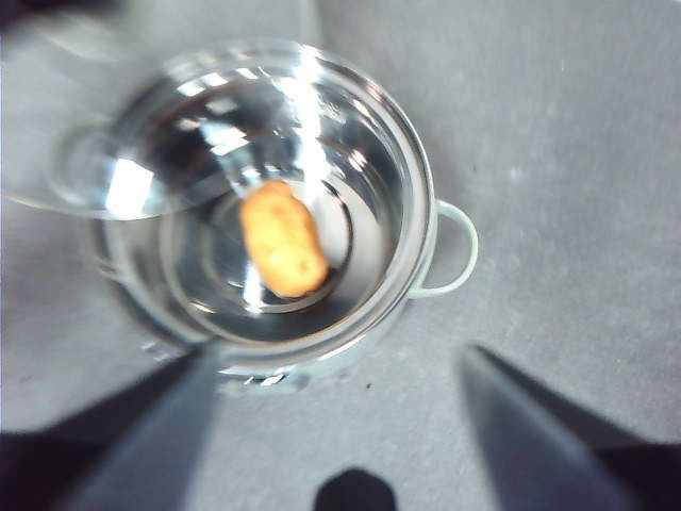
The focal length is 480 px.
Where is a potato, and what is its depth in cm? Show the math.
Location: (282, 237)
Endpoints: (263, 183), (300, 296)
Size in pixels = √((300 - 263)² + (296 - 183)²) = 119 px
Actual size ≈ 9.1 cm
Distance from the camera = focal length · actual size / size in pixels = 480 · 9.1 / 119 = 36.7 cm
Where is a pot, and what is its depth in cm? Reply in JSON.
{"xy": [426, 213], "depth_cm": 32.6}
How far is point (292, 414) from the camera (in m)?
0.419
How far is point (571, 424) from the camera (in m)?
0.087
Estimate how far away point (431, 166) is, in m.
0.480
